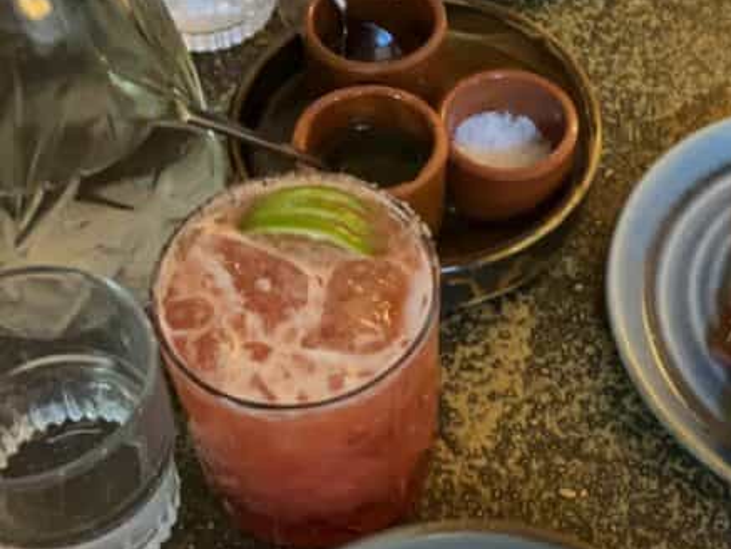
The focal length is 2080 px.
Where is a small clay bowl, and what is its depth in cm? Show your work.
Location: (390, 119)
Edge pixels: (322, 97), (445, 178)
Apparent span = sqrt((445 - 322)**2 + (178 - 97)**2) = 147 px
Actual span ~ 5.3 cm
Distance from the camera = focal length * actual span / apparent span = 2080 * 5.3 / 147 = 75.0 cm
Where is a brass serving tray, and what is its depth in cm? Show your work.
Location: (462, 57)
Edge pixels: (255, 67), (586, 191)
Apparent span = sqrt((586 - 255)**2 + (191 - 67)**2) = 353 px
Actual span ~ 13.7 cm
Distance from the camera = focal length * actual span / apparent span = 2080 * 13.7 / 353 = 80.7 cm
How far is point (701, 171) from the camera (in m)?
0.808
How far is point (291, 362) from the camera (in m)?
0.650
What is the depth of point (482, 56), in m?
0.840
